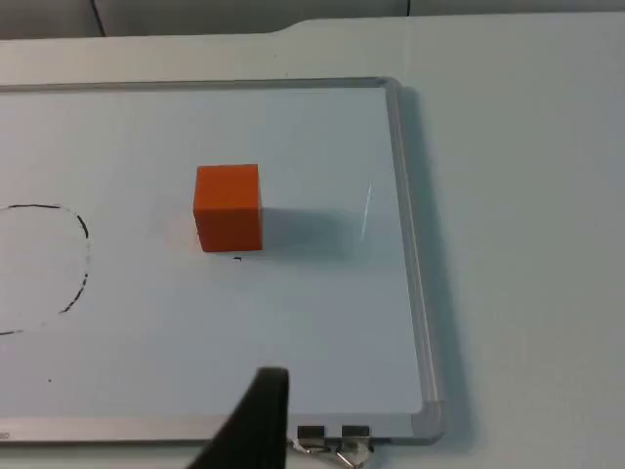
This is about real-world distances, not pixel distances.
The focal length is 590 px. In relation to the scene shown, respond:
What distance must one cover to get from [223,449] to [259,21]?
2.486ft

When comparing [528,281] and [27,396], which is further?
[528,281]

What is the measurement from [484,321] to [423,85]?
11.72 inches

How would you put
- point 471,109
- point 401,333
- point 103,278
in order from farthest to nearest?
1. point 471,109
2. point 103,278
3. point 401,333

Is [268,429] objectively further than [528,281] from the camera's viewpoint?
No

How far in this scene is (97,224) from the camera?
0.506 m

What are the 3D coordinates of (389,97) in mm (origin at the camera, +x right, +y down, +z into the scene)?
(79, -158, 611)

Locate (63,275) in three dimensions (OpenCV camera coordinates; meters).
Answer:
(-0.195, 0.019, 0.472)

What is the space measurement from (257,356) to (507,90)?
1.289 feet

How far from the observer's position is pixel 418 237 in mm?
491

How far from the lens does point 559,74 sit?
0.633 meters

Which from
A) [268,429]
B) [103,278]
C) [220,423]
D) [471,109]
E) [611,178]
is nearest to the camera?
[268,429]

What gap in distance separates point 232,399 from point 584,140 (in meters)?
0.404

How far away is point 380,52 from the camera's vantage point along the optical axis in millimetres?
676

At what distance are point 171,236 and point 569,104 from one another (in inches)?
16.21

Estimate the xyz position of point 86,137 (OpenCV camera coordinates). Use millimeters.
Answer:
(-220, -112, 587)

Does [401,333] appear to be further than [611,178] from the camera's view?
No

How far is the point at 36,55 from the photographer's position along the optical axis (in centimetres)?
70.0

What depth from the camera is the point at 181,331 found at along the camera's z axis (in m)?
0.437

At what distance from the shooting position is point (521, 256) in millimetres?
477

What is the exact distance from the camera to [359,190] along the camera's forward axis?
1.722 feet

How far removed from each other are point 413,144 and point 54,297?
1.126 ft

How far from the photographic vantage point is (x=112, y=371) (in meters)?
0.419
